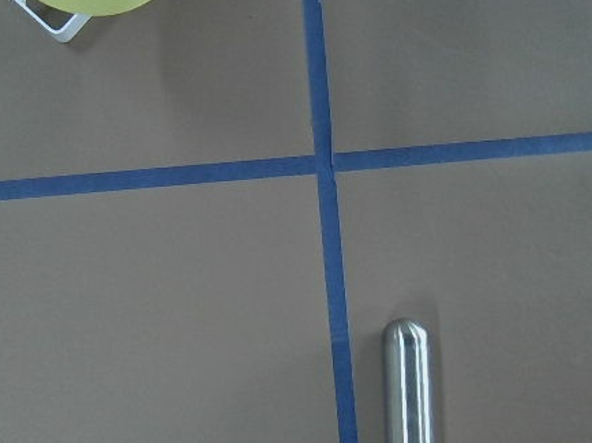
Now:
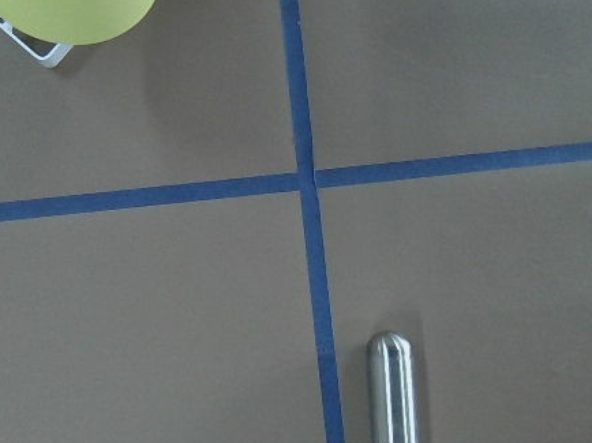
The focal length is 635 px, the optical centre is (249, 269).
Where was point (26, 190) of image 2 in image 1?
[37, 167]
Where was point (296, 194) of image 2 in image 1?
[313, 177]
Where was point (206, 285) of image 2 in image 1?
[220, 269]
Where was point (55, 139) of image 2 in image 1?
[67, 116]
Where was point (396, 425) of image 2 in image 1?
[410, 415]
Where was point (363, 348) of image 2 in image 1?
[378, 336]
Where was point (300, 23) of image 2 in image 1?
[321, 2]
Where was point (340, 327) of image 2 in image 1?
[355, 314]
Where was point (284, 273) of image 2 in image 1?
[299, 258]
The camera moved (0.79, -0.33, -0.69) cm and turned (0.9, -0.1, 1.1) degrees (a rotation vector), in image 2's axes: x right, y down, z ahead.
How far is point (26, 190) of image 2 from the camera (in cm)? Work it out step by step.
Match in image 1: (37, 167)
Lens distortion: small
Corrected for the turn = (37, 167) rotated by (-0.9, 0.1, -1.1) degrees = (37, 181)
Parallax in x = 37 - 26 = 11 px
Pixels from centre = 37 - 249 = -212 px
Depth = (focal length × move right - pixels from centre × move ahead) / parallax = (635 × 0.79 - (-212) × (-0.69)) / 11 = (501.65 - 146.28) / 11 = 355.37 / 11 = 32.3 cm
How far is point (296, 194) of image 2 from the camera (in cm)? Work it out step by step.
Match in image 1: (313, 177)
Lens distortion: small
Corrected for the turn = (313, 177) rotated by (-0.9, 0.1, -1.1) degrees = (312, 186)
Parallax in x = 312 - 296 = 16 px
Pixels from centre = 312 - 249 = 63 px
Depth = (focal length × move right - pixels from centre × move ahead) / parallax = (635 × 0.79 - 63 × (-0.69)) / 16 = (501.65 - (-43.47)) / 16 = 545.12 / 16 = 34.1 cm
